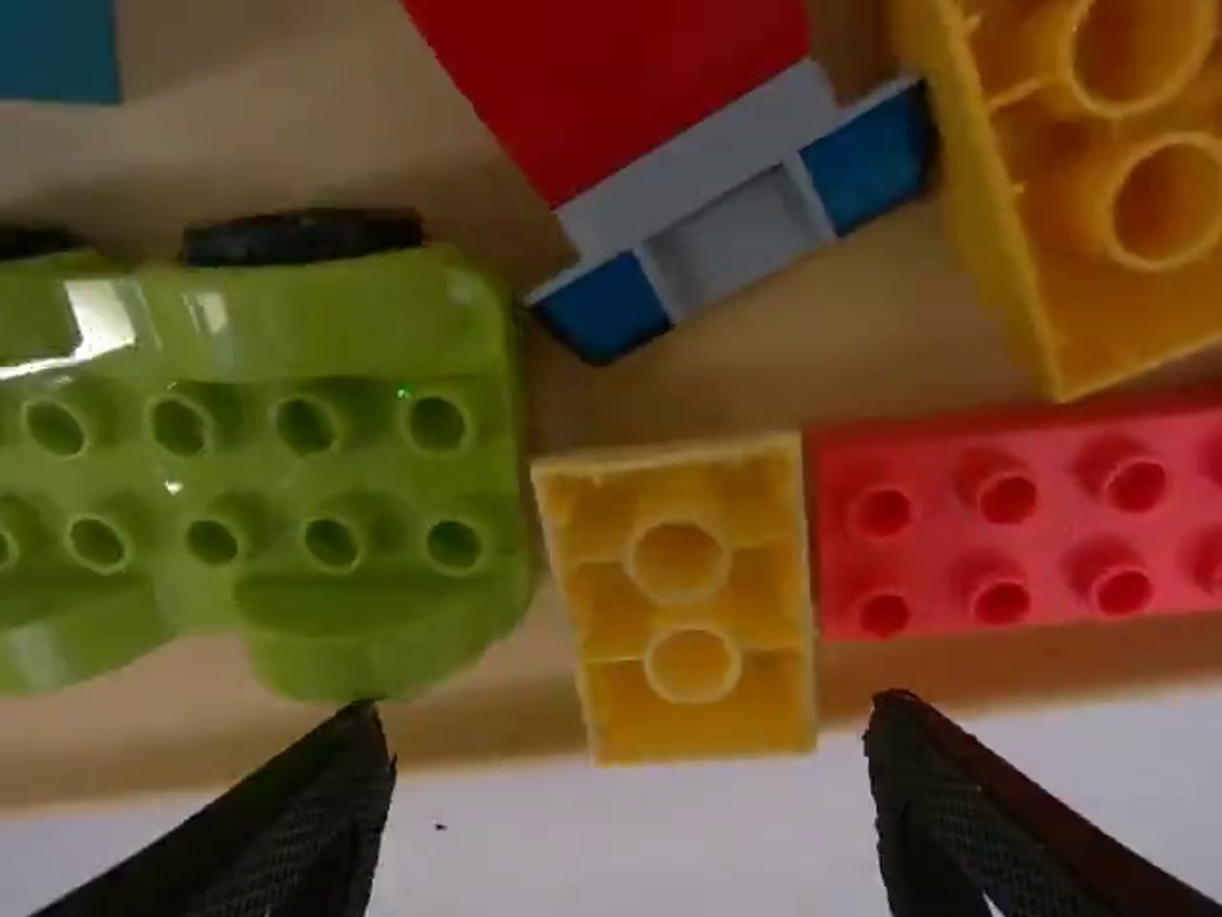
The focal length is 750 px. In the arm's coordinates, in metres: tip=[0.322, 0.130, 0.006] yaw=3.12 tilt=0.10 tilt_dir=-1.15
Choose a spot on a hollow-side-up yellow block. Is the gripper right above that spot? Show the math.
Hollow-side-up yellow block: pixel (690, 612)
Where the gripper would land: (634, 683)
Error right in the picture ≈ 0.008 m
Error up in the picture ≈ 0.012 m
Picture right, in the arm's axes = (cos(yaw), sin(yaw)) = (cos(3.12), sin(3.12)) = (-1.000, 0.022)
Picture up, in the arm's axes = (-sin(yaw), cos(yaw)) = (-0.022, -1.000)
Move = error right · picture right + error up · picture up = 0.008 · (-1.000, 0.022) + 0.012 · (-0.022, -1.000) = (-0.008, -0.012) m
Target = tip + move = (0.322, 0.130) + (-0.008, -0.012) = (0.314, 0.118) m
Length of the move = √((-0.008)² + (-0.012)²) = 0.014 m
Lined up (within 0.02 m)? 0.014 < 0.02, so yes
